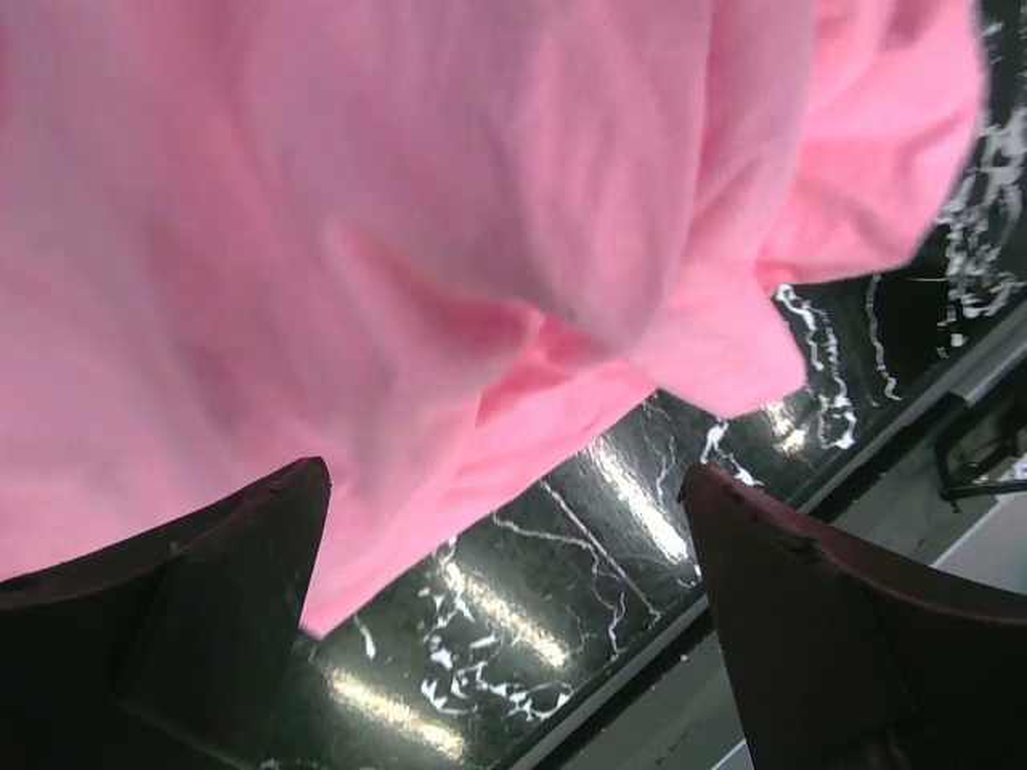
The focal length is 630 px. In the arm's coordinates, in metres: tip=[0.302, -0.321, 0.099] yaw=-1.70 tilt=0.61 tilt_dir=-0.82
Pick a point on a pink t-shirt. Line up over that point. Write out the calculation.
Pink t-shirt: pixel (376, 265)
Where the gripper would land: (447, 399)
Gap right in the picture ≈ -0.017 m
Gap up in the picture ≈ 0.041 m
Picture right, in the arm's axes = (cos(yaw), sin(yaw)) = (cos(-1.70), sin(-1.70)) = (-0.129, -0.992)
Picture up, in the arm's axes = (-sin(yaw), cos(yaw)) = (0.992, -0.129)
Move = gap right × picture right + gap up × picture up = -0.017 × (-0.129, -0.992) + 0.041 × (0.992, -0.129) = (0.043, 0.012) m
New position = tip + move = (0.302, -0.321) + (0.043, 0.012) = (0.345, -0.309) m
Distance to move = √(0.043² + 0.012²) = 0.045 m
Lined up before moving (within 0.02 m)? 0.045 ≥ 0.02, so no
